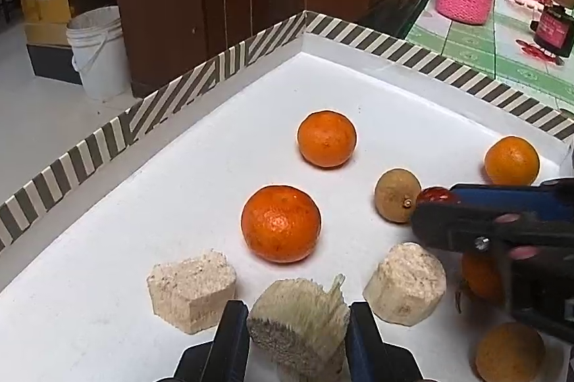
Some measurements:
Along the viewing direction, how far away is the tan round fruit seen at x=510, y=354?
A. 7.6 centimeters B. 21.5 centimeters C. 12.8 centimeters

C. 12.8 centimeters

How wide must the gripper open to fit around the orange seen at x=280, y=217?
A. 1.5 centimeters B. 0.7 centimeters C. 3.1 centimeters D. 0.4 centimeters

C. 3.1 centimeters

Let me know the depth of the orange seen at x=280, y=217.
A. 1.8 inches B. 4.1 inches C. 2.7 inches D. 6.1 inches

D. 6.1 inches

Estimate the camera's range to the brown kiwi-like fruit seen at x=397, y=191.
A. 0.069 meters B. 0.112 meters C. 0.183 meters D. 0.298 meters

C. 0.183 meters

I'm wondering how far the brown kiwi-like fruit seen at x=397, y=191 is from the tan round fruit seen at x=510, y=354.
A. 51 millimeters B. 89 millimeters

B. 89 millimeters

